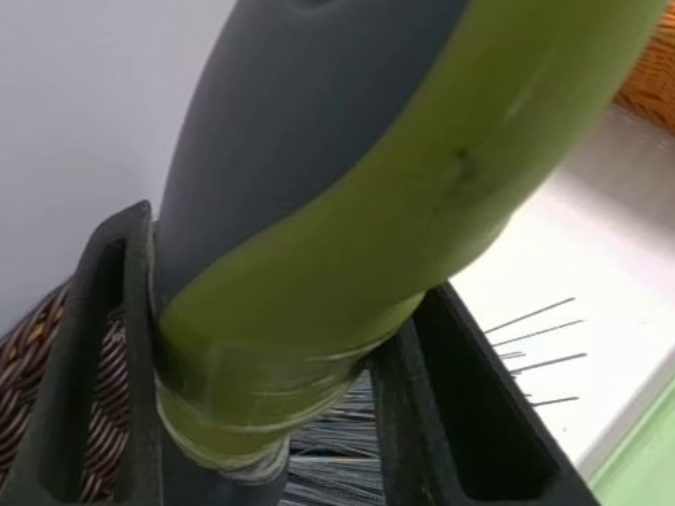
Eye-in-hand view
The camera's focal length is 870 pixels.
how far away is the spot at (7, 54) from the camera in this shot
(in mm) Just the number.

216

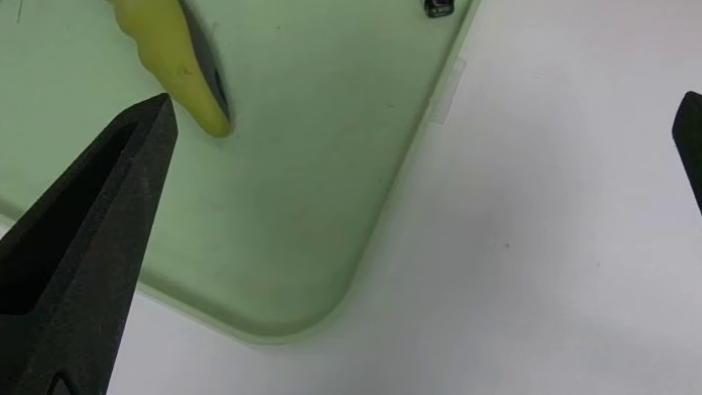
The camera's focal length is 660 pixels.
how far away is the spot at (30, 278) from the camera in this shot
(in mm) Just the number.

84

